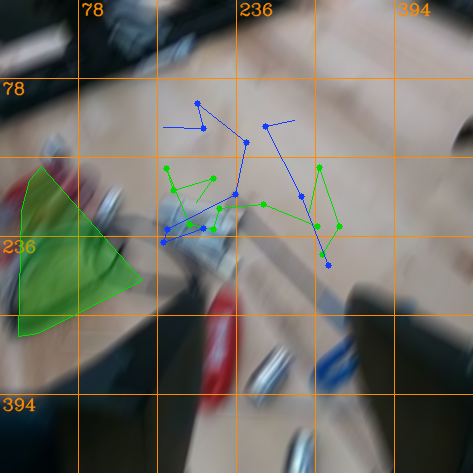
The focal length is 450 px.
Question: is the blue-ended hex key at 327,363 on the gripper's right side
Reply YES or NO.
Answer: YES.

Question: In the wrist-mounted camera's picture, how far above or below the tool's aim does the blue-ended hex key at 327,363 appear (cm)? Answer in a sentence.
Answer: Looking through the wrist camera, the vertical separation between the gripper's forward line and the blue-ended hex key at 327,363 is 12.0 cm down.

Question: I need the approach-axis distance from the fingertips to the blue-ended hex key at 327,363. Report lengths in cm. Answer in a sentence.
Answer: Looking down the gripper's axis, the fingertips are behind the blue-ended hex key at 327,363 by 13.2 cm.

